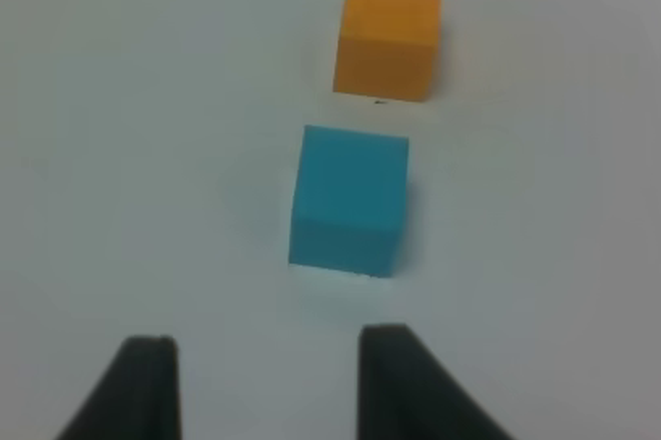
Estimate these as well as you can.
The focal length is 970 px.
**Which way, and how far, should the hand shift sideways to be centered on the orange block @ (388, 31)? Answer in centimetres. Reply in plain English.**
7 cm right to line up with the orange block @ (388, 31).

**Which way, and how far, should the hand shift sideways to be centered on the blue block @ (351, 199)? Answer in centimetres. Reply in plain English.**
4 cm right to line up with the blue block @ (351, 199).

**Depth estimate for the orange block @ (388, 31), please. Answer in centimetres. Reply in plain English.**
Around 40 cm.

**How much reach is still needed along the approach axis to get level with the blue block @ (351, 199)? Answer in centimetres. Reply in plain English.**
The blue block @ (351, 199) is 22 cm ahead.

